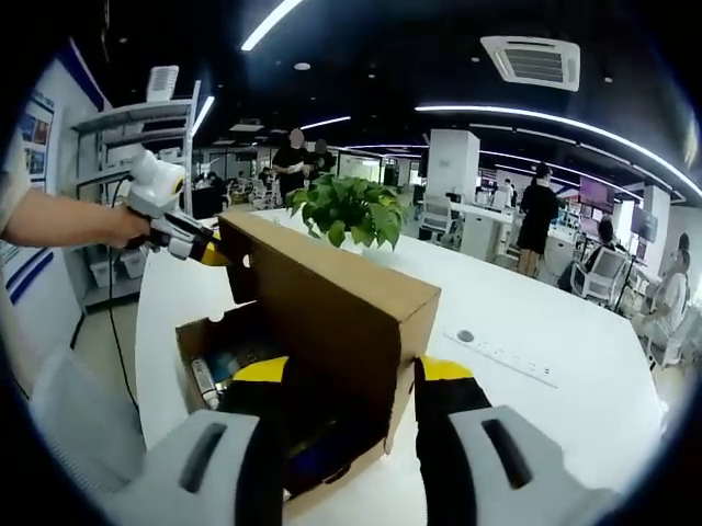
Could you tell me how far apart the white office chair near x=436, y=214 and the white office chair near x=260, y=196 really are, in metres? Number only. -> 4.340
